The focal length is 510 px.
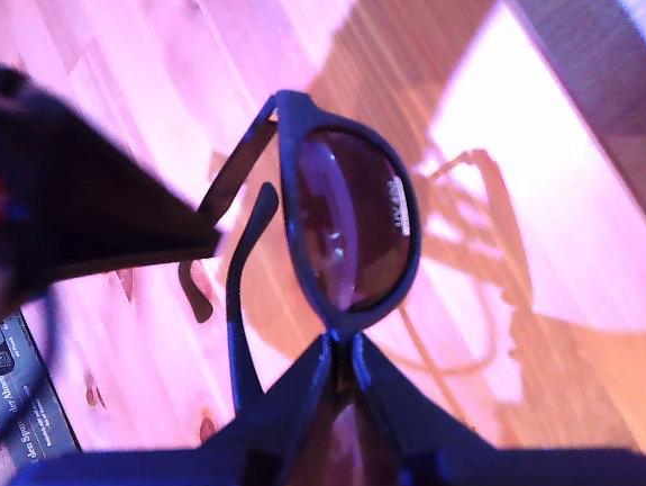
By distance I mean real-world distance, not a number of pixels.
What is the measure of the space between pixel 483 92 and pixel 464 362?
120 millimetres

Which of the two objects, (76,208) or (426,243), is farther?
(426,243)

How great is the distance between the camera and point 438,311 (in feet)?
0.78

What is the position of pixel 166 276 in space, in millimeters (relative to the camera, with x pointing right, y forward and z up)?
(-110, 358, -23)

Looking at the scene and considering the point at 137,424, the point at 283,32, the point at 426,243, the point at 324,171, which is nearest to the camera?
the point at 324,171

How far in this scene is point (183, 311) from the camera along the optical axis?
1.158 feet

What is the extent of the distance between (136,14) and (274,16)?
12.0 centimetres

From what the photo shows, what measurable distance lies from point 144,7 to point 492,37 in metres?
0.23

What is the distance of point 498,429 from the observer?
9.08 inches

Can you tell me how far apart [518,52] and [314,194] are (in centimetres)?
11.8

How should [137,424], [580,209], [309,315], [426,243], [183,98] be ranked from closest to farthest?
[580,209], [426,243], [309,315], [183,98], [137,424]

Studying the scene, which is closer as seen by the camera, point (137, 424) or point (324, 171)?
point (324, 171)

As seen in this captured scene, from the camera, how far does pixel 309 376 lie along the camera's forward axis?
106 millimetres

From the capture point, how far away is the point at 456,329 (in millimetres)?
234

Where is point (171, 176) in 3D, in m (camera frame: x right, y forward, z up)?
(-0.100, 0.337, 0.044)

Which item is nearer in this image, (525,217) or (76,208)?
(76,208)

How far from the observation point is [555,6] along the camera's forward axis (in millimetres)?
820

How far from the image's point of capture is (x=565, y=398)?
21.1cm

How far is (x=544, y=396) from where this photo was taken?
0.22m

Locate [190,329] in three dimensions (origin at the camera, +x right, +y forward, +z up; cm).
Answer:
(-9.2, 35.2, -5.9)

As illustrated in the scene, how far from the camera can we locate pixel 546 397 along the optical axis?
215 mm

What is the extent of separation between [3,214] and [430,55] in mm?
175

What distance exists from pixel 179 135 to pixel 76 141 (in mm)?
200
